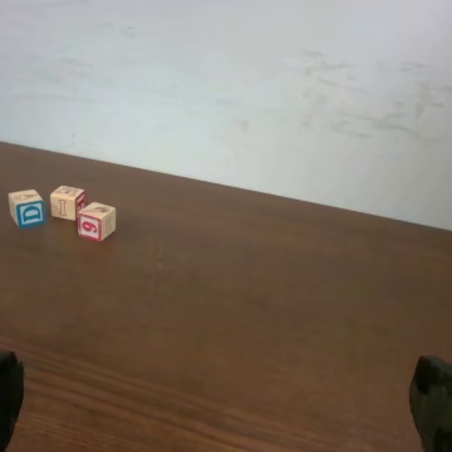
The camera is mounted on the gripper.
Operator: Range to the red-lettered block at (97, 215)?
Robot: 17.6 inches
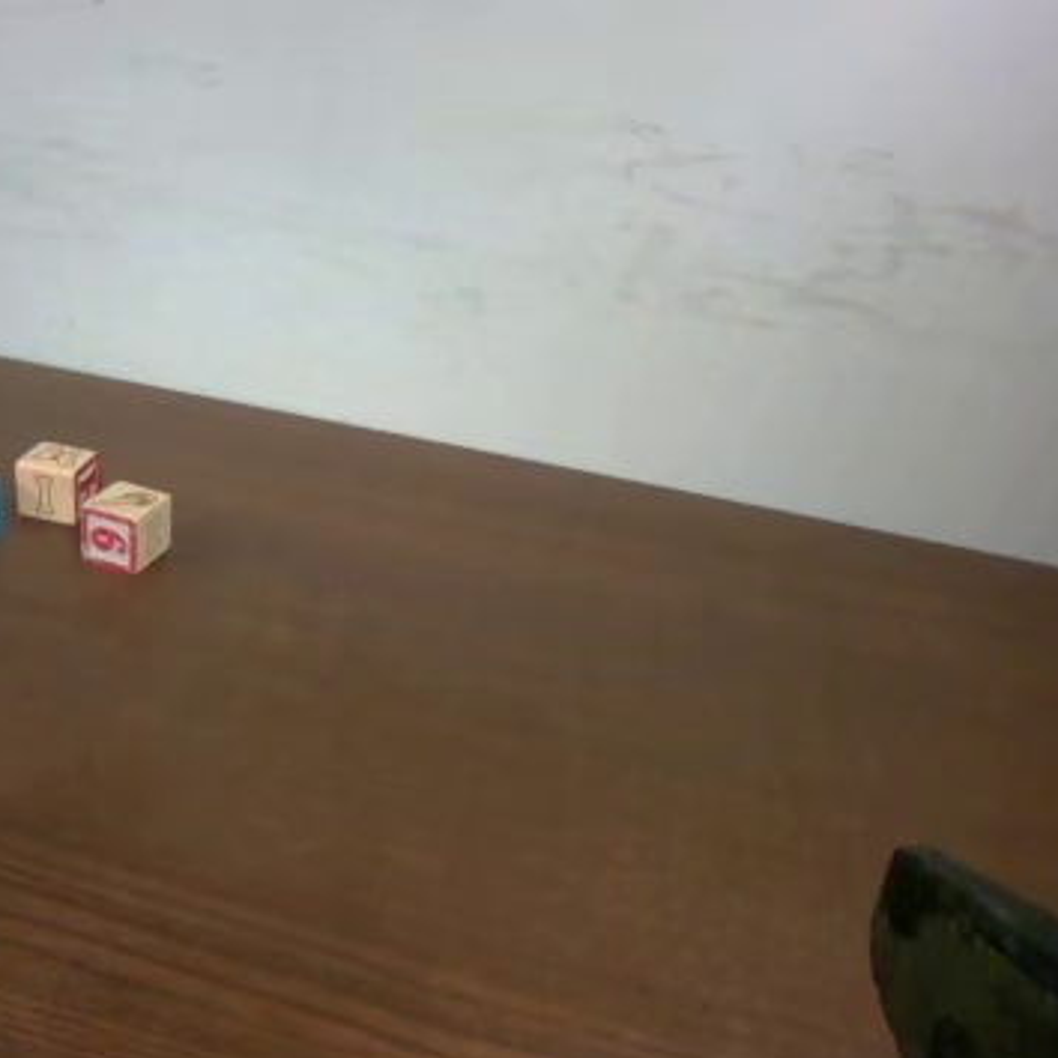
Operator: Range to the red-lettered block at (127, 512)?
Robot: 17.6 inches
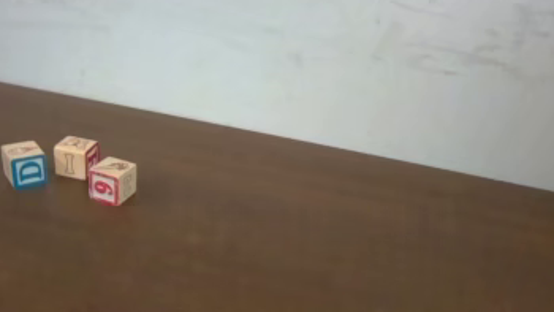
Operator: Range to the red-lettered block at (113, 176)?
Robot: 17.5 inches
